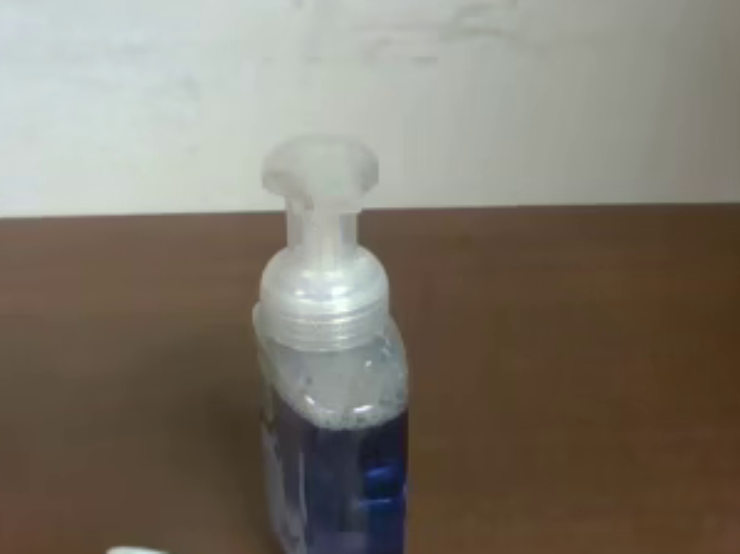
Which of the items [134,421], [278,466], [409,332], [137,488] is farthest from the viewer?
[409,332]

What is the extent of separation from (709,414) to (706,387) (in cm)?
2.6

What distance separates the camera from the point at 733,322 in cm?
48.4

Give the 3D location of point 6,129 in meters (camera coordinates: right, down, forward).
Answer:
(-0.269, -0.109, 0.589)

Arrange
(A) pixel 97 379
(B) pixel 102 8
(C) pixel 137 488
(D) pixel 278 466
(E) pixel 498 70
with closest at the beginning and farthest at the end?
(D) pixel 278 466
(C) pixel 137 488
(A) pixel 97 379
(B) pixel 102 8
(E) pixel 498 70

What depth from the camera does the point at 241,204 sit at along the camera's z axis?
24.84 inches

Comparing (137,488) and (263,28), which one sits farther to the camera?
(263,28)

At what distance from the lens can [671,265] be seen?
552 mm

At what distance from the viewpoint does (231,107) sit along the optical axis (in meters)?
0.59

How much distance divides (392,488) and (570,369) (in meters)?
0.20

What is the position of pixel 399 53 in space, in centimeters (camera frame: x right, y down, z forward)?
(2.1, -16.0, 58.1)

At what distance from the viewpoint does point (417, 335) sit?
46.9cm

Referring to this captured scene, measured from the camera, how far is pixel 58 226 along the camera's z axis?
60.2cm

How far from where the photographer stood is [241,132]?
0.60 m

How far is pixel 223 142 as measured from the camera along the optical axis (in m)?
0.60

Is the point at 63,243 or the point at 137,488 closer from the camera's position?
the point at 137,488

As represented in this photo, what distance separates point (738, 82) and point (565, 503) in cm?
40.5

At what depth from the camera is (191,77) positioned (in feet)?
1.90

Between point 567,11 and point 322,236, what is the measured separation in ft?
1.34

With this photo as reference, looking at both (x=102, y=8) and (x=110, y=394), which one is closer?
(x=110, y=394)

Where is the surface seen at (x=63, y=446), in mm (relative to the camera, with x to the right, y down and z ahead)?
(-146, 81, 375)

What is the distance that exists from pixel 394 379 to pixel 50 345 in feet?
0.92

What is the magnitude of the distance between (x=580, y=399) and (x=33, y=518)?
26.6 cm
